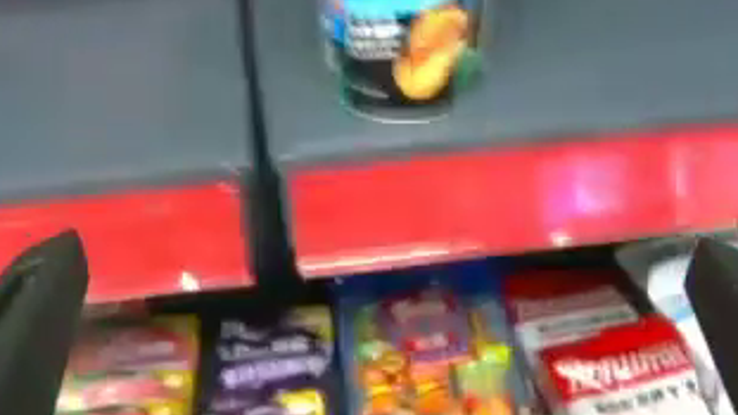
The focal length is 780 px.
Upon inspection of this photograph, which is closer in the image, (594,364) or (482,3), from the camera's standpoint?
(482,3)

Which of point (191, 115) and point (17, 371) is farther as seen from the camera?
point (191, 115)

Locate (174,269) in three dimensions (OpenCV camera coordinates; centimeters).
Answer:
(-7.3, 2.4, 28.7)

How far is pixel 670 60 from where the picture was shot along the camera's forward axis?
33.1 centimetres

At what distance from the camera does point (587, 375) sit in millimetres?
656

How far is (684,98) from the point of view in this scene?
0.309 m

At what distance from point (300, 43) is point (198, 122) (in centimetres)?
6.7

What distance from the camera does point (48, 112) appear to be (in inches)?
12.35

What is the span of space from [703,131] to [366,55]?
0.130 m

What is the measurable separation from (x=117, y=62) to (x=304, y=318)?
0.417 m

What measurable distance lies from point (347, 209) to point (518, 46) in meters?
0.111

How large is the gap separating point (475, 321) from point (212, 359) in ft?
0.812

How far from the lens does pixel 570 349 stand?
677 millimetres

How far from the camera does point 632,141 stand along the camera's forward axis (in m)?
0.296

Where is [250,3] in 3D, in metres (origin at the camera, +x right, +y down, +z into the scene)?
(-0.057, -0.096, 0.380)

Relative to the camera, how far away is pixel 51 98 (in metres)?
0.323

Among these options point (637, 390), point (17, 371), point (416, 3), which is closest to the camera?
point (17, 371)

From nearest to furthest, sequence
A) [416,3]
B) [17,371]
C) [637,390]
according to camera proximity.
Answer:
1. [17,371]
2. [416,3]
3. [637,390]

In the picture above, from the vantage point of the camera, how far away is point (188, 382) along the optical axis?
66.6 centimetres

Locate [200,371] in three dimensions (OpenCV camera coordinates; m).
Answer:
(-0.155, 0.153, 0.693)

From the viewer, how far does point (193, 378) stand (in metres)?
0.673

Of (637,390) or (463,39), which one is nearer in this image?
(463,39)

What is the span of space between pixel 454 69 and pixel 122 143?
13.0 cm
